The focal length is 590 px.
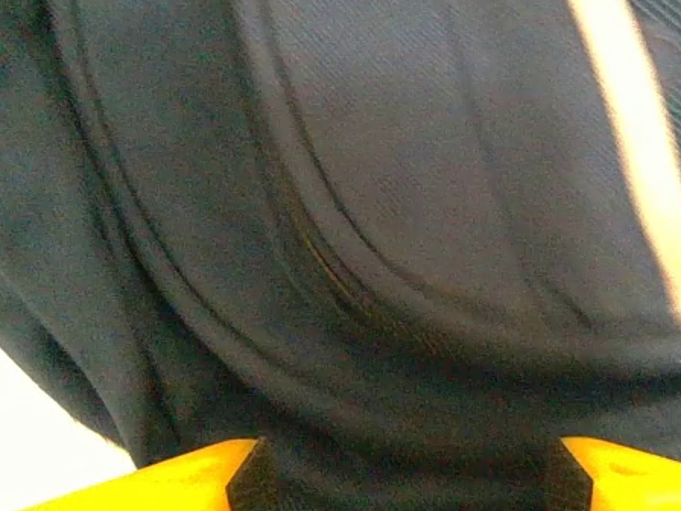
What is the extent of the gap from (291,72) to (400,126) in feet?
0.06

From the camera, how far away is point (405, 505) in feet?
0.32

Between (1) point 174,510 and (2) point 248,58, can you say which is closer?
(1) point 174,510

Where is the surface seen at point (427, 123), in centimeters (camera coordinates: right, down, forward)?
(1.4, -2.1, 9.3)

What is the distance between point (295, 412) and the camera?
0.10m

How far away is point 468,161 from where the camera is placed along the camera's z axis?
92mm

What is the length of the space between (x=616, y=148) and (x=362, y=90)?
0.04 m

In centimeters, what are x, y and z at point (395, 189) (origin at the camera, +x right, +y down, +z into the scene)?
(0.9, -1.0, 9.3)

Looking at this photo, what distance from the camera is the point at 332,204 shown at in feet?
0.31

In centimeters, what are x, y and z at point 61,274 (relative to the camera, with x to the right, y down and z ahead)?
(-5.1, 0.3, 11.4)

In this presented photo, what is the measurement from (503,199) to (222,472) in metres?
0.06

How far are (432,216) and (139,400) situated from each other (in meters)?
0.06

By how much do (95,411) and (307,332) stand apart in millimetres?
51

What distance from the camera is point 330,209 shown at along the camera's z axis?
9.4 centimetres

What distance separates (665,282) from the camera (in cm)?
8.4

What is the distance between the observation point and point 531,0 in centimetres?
9.0

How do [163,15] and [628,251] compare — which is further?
[163,15]

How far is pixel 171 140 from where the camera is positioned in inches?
4.45

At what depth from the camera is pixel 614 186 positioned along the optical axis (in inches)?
3.40

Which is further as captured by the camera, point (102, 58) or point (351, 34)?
point (102, 58)

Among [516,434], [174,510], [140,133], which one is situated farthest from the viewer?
[140,133]

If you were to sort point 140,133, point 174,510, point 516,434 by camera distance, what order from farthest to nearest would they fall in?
point 140,133 > point 516,434 > point 174,510

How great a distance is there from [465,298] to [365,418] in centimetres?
2.7
